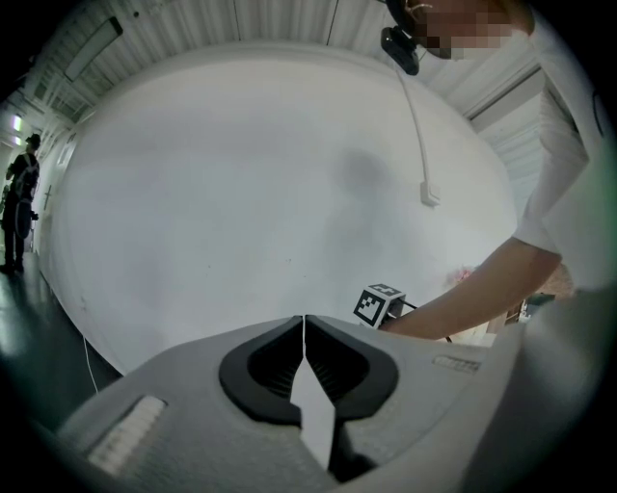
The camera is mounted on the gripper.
- point (228, 323) z-depth: 397 mm
- depth reading for point (393, 300): 218 mm
- depth reading for point (210, 204): 413 mm
- distance from camera to point (304, 159): 453 mm
- point (400, 135) depth: 511 mm
- depth of point (304, 120): 463 mm
- viewer distance to point (291, 324): 93 mm
- distance between point (400, 135) and point (393, 300): 735 mm
